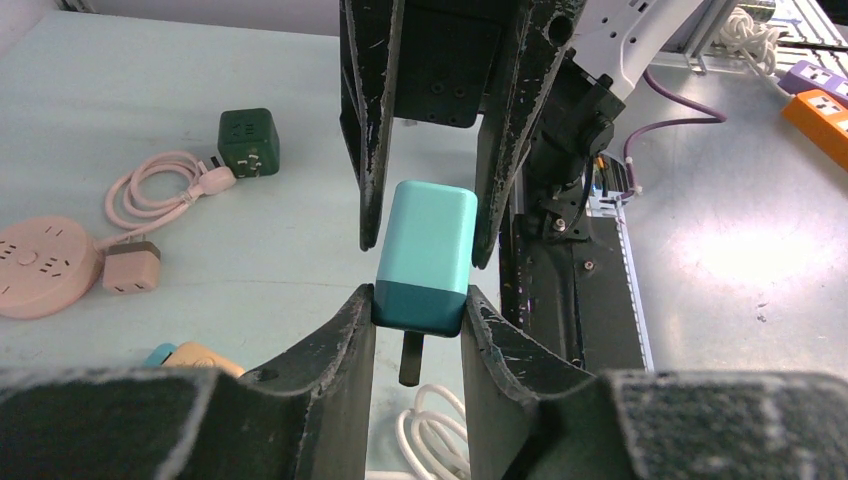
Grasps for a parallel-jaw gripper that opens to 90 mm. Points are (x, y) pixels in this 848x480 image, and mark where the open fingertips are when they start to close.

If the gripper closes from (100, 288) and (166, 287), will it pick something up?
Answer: Yes

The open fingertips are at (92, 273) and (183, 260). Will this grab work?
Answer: No

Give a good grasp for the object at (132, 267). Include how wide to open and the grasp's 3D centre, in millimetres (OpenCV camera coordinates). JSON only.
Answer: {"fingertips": [[117, 303], [166, 247]], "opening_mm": 70, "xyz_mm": [-285, 34, 427]}

